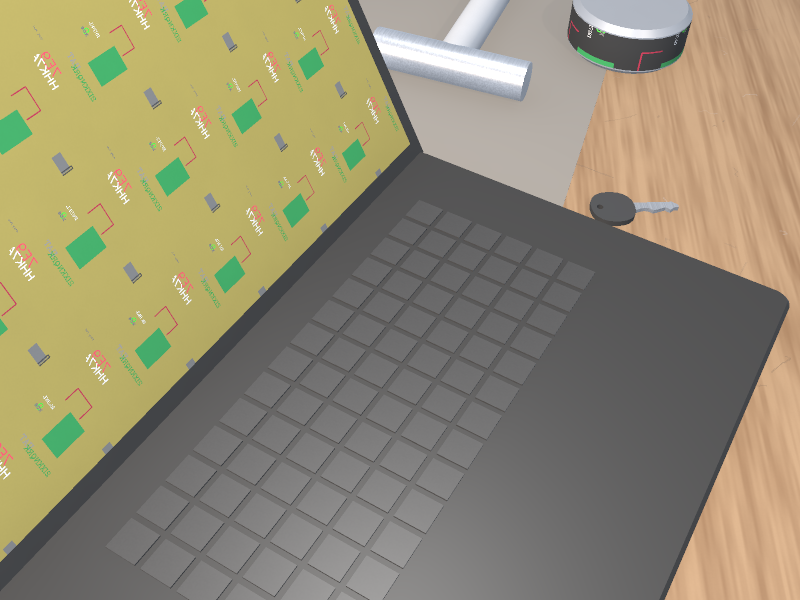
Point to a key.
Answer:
(623, 208)

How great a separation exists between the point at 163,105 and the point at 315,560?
0.22 metres

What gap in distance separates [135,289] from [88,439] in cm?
6.9

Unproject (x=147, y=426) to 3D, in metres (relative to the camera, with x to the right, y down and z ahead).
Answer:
(-0.116, 0.058, 0.435)

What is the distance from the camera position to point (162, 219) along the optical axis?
0.44 meters

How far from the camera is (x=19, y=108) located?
0.39m

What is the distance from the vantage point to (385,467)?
16.82 inches

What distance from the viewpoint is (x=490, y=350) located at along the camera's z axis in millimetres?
477

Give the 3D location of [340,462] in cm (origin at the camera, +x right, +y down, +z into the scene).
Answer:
(-2.7, 7.3, 42.8)

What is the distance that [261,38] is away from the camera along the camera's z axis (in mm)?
485

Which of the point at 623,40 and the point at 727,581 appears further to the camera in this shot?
the point at 623,40

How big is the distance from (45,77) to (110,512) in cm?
18.6

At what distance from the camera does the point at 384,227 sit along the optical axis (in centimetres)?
53.9

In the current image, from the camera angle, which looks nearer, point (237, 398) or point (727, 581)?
point (727, 581)

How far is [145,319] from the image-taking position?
0.43 metres

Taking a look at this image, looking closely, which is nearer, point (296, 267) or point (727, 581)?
point (727, 581)

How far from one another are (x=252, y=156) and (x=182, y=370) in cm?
11.4

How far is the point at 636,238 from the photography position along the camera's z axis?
0.54m

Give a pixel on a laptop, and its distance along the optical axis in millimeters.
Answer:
(325,334), 481 millimeters
